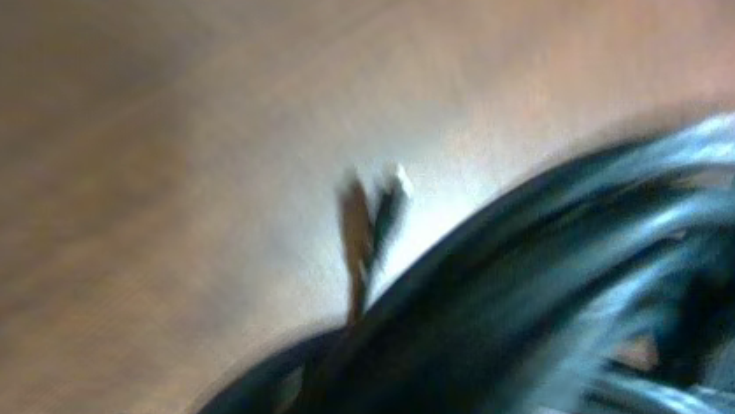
1. how far apart pixel 118,327 and pixel 90,114
(in centimetres)
8.2
2. From where this photo was taken, how far away is pixel 178,51 in centimetres?
23.6
3. How far off is pixel 67,327 from whoever took this picture in centimetres?
19.2
4. Need to know the nearer one: pixel 460,9 or pixel 118,327.
pixel 118,327
5. How much distance separates the camera from pixel 628,376 in centimetres?
10.9
6. Please report the distance between the lens and pixel 90,114. (in centimetres)
21.0
7. I need to know: is pixel 434,304 over 4cm from the camera? Write 1 for yes and 0 for no.
1
